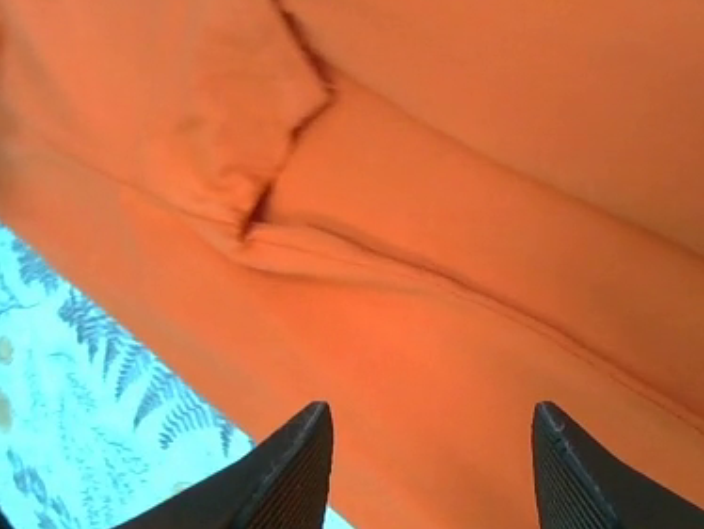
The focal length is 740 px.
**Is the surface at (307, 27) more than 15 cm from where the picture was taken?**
Yes

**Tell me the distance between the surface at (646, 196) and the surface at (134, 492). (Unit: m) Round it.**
0.29 m

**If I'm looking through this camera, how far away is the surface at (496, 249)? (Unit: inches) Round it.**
9 in

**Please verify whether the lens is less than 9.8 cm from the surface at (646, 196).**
No

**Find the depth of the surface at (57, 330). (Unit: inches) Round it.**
16 in

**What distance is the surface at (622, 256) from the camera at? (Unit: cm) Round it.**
20 cm

